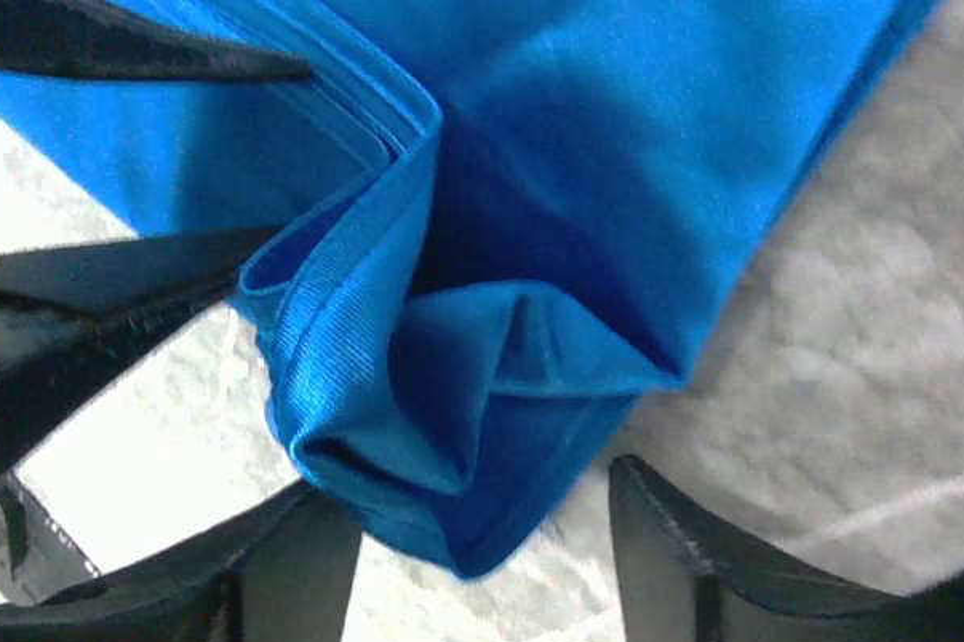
1. I need the distance from the fingertips to the blue napkin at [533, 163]. In inches, please.
2.5 inches
